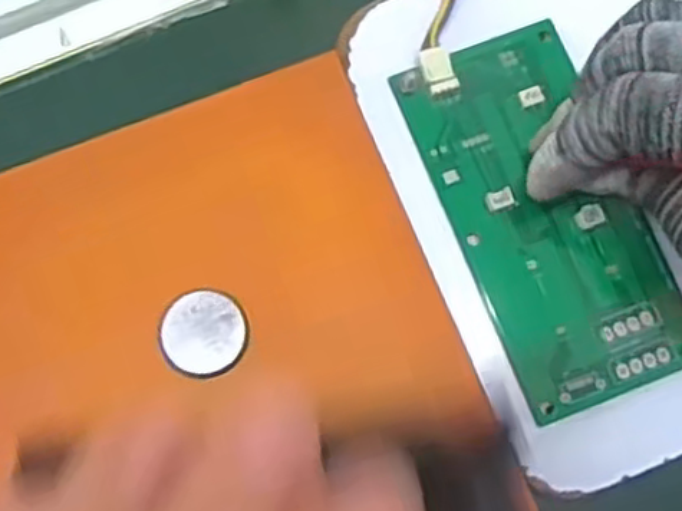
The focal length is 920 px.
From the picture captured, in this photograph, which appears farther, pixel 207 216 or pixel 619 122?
pixel 207 216

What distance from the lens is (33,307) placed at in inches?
12.73

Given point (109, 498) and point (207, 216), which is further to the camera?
point (207, 216)

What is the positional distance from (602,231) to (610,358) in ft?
0.14

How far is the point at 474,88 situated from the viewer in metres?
0.34

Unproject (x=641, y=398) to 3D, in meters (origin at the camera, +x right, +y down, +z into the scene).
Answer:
(0.102, 0.049, 0.313)

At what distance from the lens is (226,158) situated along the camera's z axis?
0.34 metres

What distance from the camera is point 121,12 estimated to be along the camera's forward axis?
361mm

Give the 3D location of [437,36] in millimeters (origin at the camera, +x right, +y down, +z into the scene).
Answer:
(35, -80, 336)

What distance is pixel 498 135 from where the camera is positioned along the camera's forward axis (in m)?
0.33

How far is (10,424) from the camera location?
11.92 inches

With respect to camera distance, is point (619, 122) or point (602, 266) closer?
point (619, 122)

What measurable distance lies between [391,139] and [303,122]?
3.3 centimetres

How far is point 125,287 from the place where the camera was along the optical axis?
332 millimetres

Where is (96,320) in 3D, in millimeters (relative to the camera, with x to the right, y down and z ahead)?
(-87, 23, 326)

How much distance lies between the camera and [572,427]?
311 millimetres

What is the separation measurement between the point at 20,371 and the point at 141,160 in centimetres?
8.8

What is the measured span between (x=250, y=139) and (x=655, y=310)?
6.18 inches

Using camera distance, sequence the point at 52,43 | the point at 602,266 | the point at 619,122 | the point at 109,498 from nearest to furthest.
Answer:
the point at 109,498 → the point at 619,122 → the point at 602,266 → the point at 52,43

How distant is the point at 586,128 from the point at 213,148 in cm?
13.7

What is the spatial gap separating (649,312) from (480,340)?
59 mm

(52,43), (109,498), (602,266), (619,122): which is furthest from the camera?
(52,43)

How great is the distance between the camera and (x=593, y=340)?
1.035 ft
